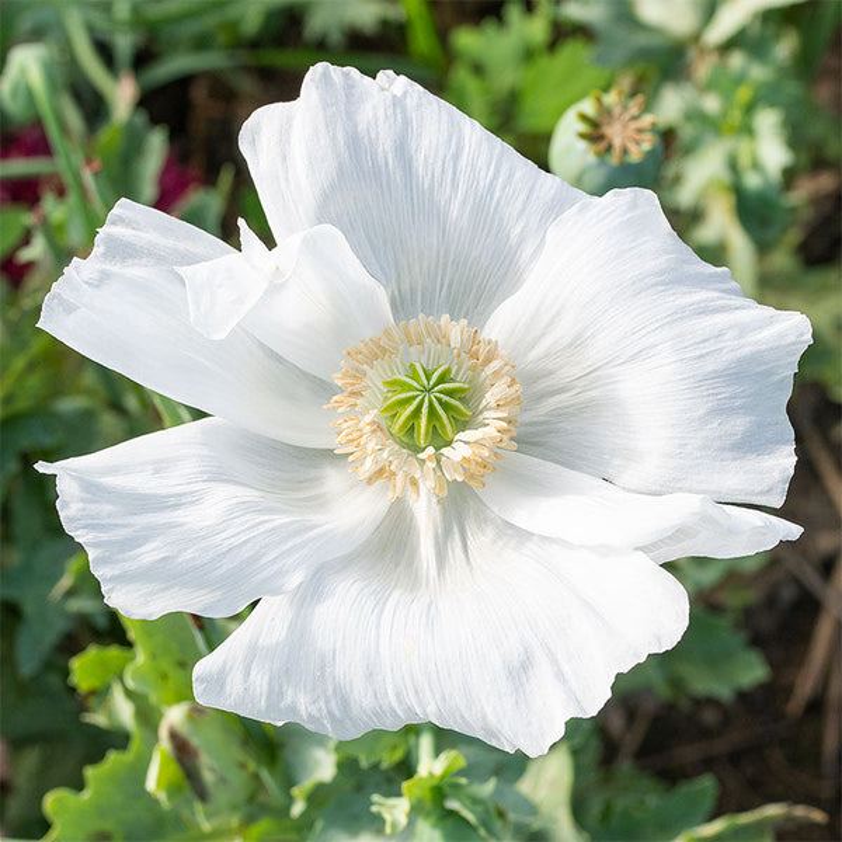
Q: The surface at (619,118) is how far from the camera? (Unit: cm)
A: The surface at (619,118) sits about 29.3cm away.
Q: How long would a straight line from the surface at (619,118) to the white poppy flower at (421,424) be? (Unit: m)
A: Approximately 0.062m.
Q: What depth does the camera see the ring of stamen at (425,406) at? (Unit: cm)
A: Close to 26.8cm.
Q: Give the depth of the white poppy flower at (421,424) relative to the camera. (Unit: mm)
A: Somewhere near 269mm.
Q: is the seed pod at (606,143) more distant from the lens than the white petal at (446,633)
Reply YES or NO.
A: YES.
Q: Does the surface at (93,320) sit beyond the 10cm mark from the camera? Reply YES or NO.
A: YES.
